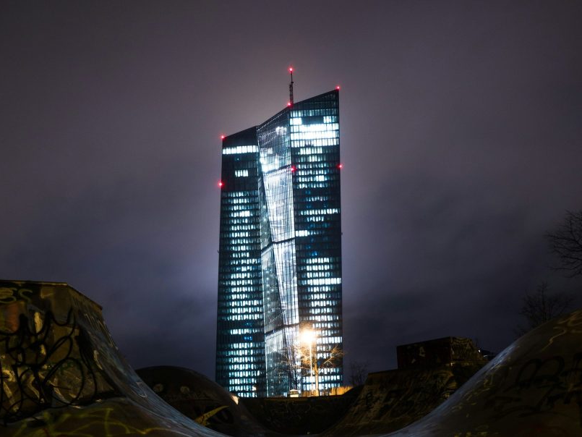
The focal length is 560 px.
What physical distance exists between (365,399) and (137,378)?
13.9 m

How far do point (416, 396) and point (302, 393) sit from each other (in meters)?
36.1

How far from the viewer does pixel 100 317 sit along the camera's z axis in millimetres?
11998

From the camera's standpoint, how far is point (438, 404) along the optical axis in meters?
19.0

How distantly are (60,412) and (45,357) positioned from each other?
101cm

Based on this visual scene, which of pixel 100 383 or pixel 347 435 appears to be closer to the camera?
pixel 100 383

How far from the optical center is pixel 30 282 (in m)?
9.62

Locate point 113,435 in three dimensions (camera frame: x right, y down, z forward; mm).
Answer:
(-2752, 3358, 8544)

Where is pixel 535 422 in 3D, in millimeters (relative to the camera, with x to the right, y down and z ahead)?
(4069, 3391, 9408)

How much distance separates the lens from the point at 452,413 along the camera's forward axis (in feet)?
38.2

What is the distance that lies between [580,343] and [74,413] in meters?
8.89

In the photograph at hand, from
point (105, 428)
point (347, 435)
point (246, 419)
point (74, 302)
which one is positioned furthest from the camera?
point (246, 419)

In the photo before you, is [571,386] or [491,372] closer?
[571,386]

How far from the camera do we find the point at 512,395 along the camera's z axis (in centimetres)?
1053

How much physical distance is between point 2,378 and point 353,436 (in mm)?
14325

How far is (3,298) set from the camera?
363 inches

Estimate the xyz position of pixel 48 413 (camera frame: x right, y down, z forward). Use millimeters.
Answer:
(-3762, 3014, 8523)

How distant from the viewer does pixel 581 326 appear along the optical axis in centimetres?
1083

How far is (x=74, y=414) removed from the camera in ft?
28.4

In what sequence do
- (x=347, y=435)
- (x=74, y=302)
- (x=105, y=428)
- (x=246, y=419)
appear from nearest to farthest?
(x=105, y=428)
(x=74, y=302)
(x=347, y=435)
(x=246, y=419)

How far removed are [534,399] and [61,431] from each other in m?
7.97

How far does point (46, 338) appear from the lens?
9340 millimetres
